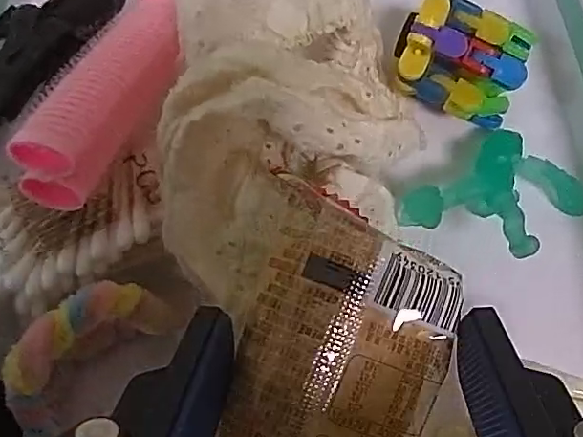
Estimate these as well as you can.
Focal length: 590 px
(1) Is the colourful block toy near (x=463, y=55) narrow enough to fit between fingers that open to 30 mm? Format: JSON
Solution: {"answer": false}
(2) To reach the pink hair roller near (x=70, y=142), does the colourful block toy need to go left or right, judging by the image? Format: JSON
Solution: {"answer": "left"}
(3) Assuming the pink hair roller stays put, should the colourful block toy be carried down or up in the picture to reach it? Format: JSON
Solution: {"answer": "down"}
